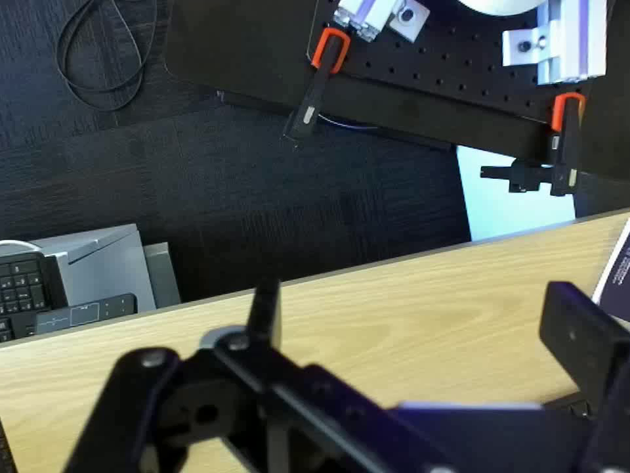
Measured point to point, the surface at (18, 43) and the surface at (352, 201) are 0.95 meters apart.
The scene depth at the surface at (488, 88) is 0.51 meters.
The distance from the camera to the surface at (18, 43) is 1.24 meters.
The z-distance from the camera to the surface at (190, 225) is 1.36 meters.
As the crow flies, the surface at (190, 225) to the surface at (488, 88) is 1.01 meters.
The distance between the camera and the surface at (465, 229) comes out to 1.43 meters.
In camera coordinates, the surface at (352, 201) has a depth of 1.39 meters.
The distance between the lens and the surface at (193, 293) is 1.40 meters.
